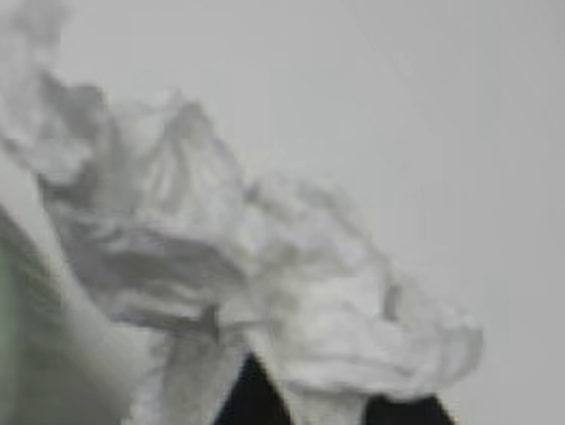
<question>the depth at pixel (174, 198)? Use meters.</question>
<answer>0.111 m</answer>
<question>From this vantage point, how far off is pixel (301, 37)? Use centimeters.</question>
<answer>32.1 cm</answer>
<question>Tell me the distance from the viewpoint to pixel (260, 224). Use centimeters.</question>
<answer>10.8 cm</answer>
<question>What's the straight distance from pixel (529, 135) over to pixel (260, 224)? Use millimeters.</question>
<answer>217 mm</answer>
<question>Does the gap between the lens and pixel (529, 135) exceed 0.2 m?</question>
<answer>yes</answer>
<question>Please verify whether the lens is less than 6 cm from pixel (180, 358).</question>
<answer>no</answer>
